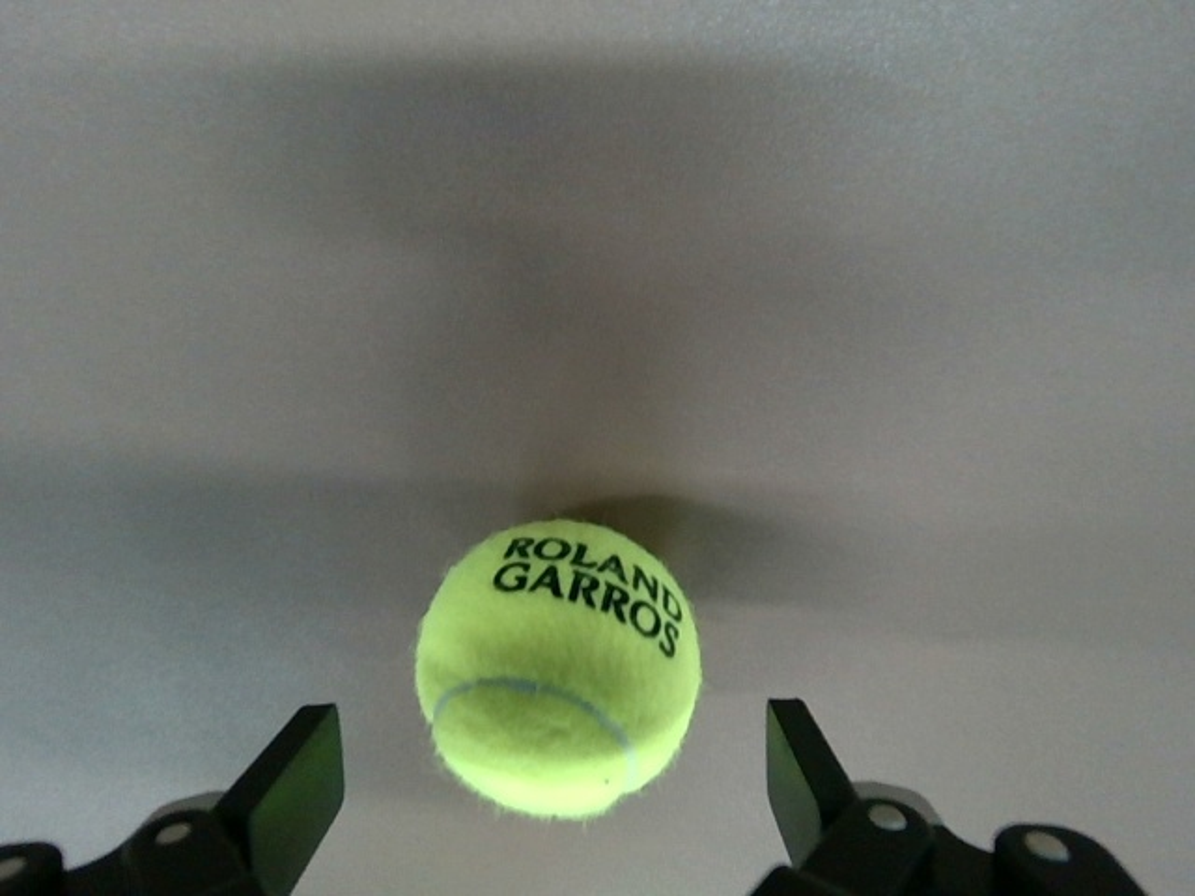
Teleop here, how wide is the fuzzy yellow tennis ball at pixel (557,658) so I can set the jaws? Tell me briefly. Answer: 62 mm or so.
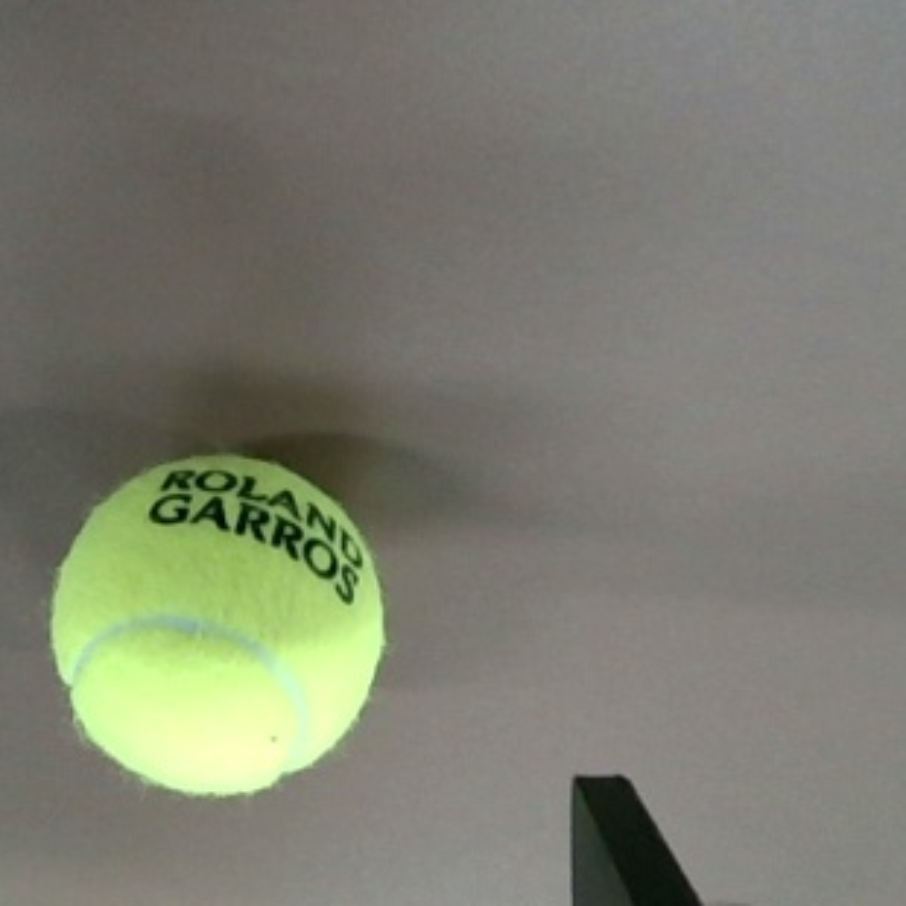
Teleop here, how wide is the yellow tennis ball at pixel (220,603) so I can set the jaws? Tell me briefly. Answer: 63 mm or so.
